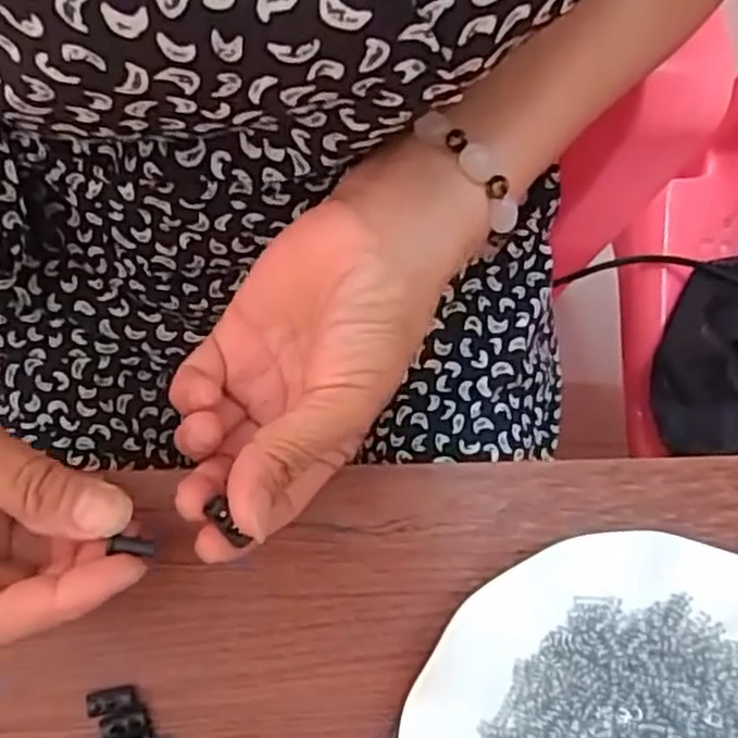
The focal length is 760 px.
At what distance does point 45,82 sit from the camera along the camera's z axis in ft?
0.733

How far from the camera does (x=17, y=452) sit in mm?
224

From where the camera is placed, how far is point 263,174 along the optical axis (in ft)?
0.998

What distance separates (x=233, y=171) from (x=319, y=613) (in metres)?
0.182

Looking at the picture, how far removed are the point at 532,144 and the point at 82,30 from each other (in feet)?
0.533

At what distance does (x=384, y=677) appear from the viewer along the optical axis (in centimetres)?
30.2

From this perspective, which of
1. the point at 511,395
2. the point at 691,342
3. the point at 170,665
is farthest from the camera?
the point at 691,342

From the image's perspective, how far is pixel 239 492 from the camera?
0.239m

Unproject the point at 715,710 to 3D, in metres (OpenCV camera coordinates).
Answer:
(0.137, 0.138, 0.299)

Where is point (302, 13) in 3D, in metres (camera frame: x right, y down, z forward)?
(-0.019, -0.091, 0.210)

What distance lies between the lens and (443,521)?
0.319 metres

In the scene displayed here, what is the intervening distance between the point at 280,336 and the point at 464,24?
12.3 centimetres

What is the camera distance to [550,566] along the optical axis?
0.300 m

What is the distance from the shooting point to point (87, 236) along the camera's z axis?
40.7 centimetres

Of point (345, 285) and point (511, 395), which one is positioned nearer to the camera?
point (345, 285)

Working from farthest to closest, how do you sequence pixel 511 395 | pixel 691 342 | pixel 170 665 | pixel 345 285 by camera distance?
pixel 691 342 > pixel 511 395 > pixel 170 665 > pixel 345 285

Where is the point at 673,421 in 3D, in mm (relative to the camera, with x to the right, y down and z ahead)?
(213, 41, 555)

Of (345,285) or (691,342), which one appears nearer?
(345,285)

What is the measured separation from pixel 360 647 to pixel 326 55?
21.8 cm

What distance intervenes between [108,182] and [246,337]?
4.22 inches

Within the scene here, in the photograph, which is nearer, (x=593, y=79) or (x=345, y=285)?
(x=345, y=285)

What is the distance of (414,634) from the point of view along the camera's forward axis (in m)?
0.308

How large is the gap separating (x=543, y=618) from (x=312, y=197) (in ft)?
0.671
